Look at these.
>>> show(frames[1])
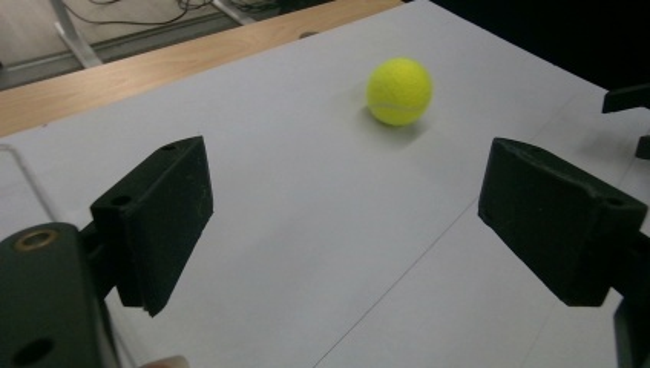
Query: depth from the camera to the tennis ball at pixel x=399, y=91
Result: ~31.1 cm
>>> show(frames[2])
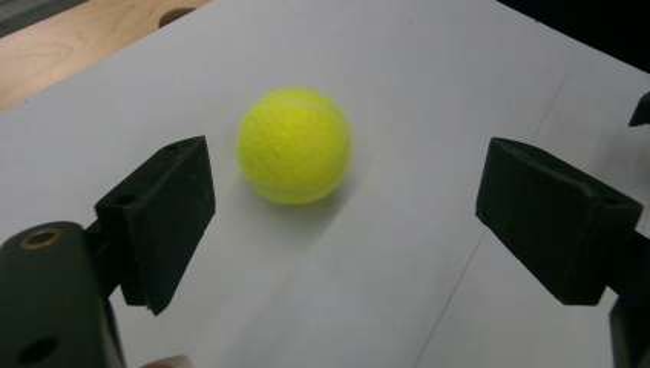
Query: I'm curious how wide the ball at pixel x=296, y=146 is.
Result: ~6.3 cm
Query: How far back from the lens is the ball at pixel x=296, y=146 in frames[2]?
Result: ~16.5 cm
